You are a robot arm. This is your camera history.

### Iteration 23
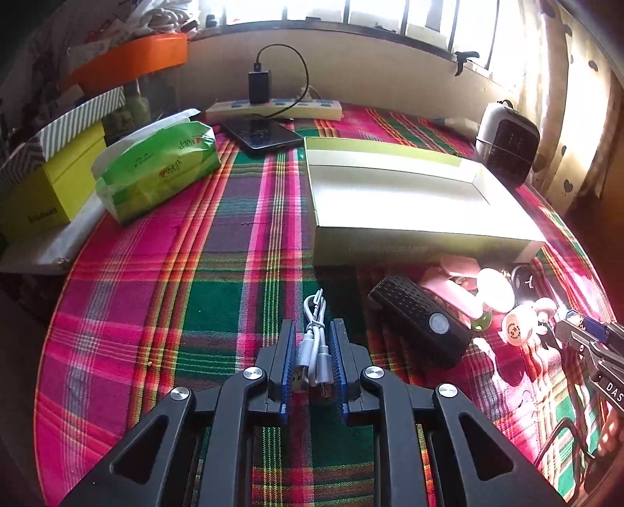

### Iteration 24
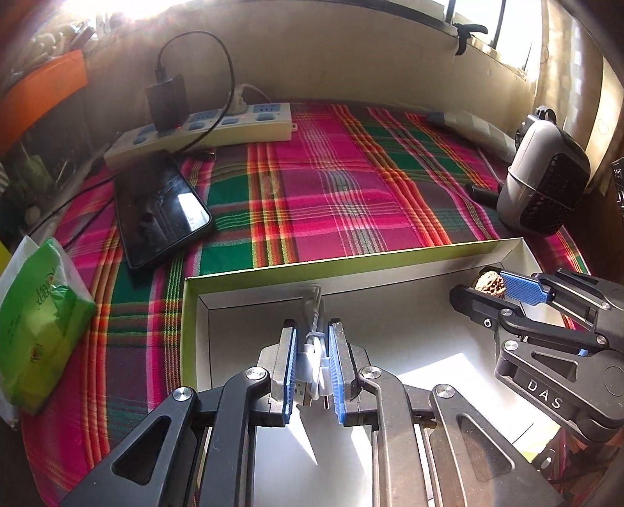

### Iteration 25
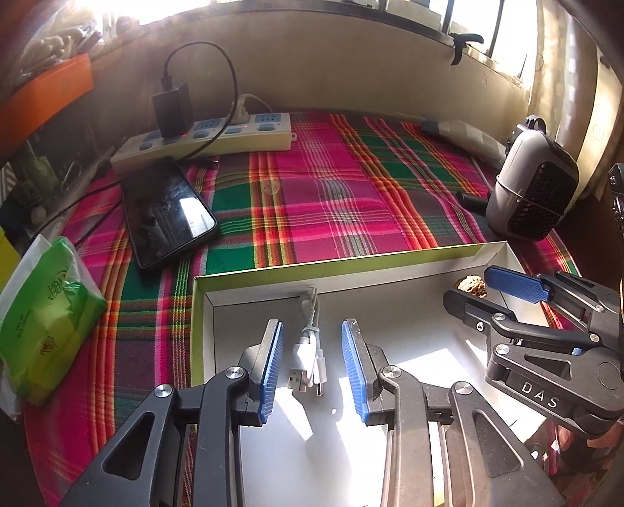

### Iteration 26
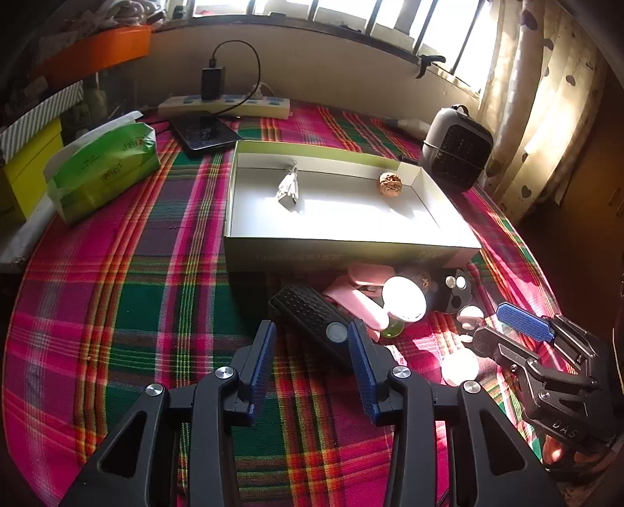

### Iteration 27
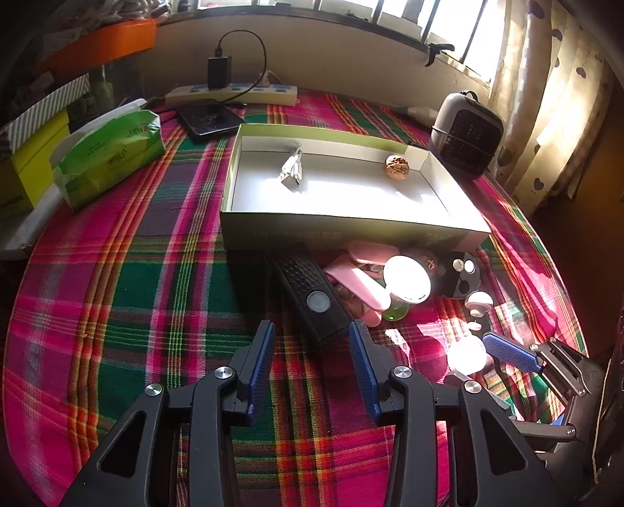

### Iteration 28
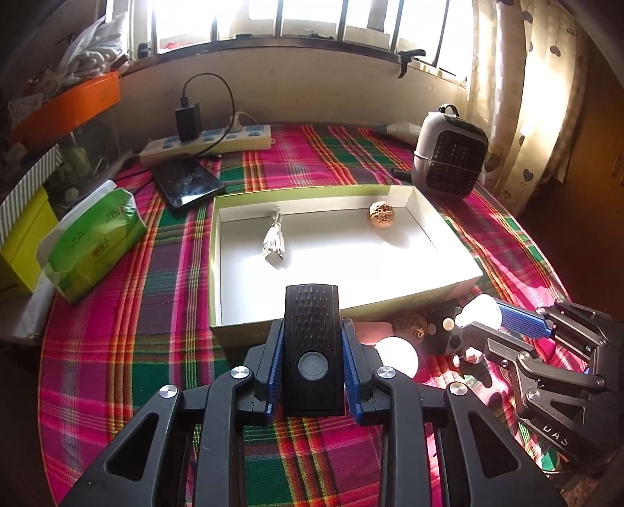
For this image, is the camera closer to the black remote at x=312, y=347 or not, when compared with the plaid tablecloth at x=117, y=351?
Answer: Yes.
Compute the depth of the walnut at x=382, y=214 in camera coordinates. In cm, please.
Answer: Roughly 25.1 centimetres.
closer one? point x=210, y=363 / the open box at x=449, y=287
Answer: Point x=210, y=363.
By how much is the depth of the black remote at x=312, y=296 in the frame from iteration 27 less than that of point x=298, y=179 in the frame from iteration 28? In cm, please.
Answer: 19.1 centimetres.
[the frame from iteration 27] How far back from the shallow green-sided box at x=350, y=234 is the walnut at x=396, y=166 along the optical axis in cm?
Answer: Roughly 7.9 centimetres.
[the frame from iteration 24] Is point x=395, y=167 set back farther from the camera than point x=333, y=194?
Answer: Yes.
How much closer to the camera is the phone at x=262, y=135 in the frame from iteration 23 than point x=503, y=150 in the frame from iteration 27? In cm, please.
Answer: 8.6 centimetres.
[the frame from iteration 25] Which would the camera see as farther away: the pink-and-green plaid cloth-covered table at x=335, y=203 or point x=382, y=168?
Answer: Point x=382, y=168.
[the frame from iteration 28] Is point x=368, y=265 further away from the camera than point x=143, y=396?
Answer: Yes.
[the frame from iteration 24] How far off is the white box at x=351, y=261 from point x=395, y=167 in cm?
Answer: Roughly 17.2 centimetres.
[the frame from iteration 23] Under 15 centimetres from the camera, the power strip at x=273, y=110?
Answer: No.
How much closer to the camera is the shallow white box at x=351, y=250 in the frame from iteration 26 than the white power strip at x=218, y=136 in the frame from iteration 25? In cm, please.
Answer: 7.3 centimetres.
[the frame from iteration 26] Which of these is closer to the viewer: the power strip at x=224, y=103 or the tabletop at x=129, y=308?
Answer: The tabletop.
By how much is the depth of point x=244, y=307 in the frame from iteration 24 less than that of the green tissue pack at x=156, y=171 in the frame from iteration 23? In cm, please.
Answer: 5.1 centimetres.
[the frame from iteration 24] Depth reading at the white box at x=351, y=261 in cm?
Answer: Roughly 12.0 centimetres.
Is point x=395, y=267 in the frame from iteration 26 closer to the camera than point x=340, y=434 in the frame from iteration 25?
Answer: No.
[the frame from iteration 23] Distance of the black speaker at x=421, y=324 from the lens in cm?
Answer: Roughly 11.7 centimetres.
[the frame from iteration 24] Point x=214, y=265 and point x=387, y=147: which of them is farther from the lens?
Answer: Point x=387, y=147.
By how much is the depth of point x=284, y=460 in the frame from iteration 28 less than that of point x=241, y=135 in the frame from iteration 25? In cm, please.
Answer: 12.3 centimetres.
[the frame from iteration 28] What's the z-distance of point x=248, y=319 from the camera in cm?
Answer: Roughly 18.4 centimetres.
